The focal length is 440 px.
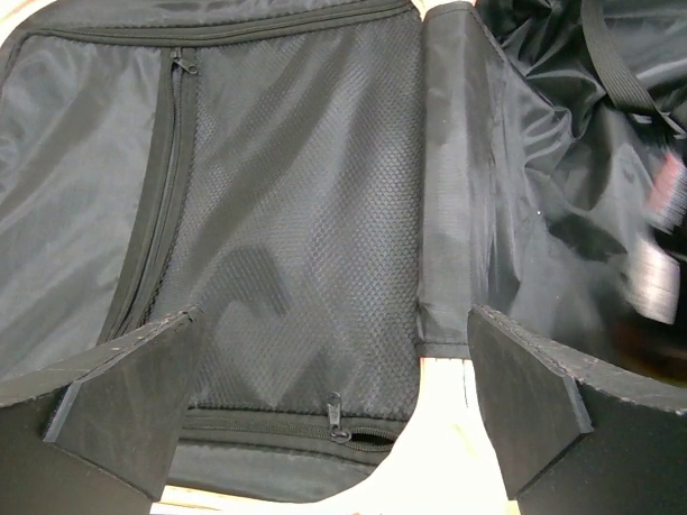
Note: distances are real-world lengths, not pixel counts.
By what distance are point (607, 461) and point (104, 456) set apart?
9.5cm

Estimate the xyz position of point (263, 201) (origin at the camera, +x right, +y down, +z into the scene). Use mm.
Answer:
(-58, -41, 323)

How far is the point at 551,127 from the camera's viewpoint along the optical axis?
0.379m

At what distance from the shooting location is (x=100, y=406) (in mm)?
89

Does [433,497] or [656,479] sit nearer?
[656,479]

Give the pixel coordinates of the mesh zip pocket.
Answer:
(293, 214)

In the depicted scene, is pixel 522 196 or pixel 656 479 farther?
pixel 522 196

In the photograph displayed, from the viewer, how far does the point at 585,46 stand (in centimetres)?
36.4

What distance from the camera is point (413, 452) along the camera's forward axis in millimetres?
221

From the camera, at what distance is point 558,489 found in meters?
0.085

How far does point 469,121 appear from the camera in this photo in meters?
0.280

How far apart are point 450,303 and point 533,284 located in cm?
13.5

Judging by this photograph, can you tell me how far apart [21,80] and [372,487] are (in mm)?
421

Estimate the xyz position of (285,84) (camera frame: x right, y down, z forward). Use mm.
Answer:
(-46, -138, 354)

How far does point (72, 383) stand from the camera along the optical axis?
0.082 meters

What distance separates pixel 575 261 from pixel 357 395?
0.203 metres

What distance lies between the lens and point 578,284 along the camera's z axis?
32.4 centimetres

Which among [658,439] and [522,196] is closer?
[658,439]
